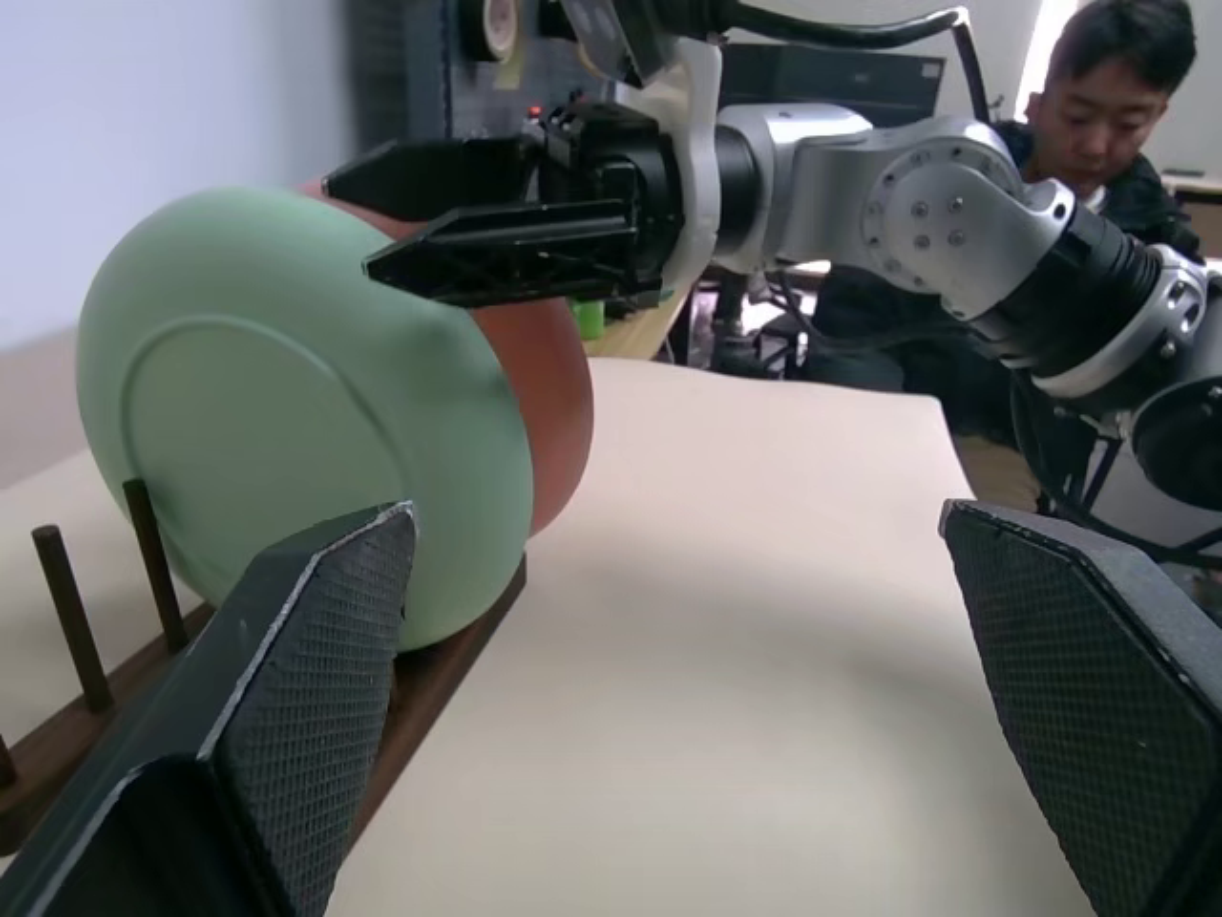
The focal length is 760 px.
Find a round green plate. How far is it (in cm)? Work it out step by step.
Pixel: (281, 392)
Edge pixels: (116, 248), (490, 603)
Span in pixels = sqrt((490 - 116)^2 + (603 - 248)^2) = 516 px
Physical span ≈ 18.2 cm
Distance = focal length * physical span / span in pixels = 760 * 18.2 / 516 = 26.8 cm
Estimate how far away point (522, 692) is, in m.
0.322
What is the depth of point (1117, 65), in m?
0.900
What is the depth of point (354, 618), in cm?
8.1
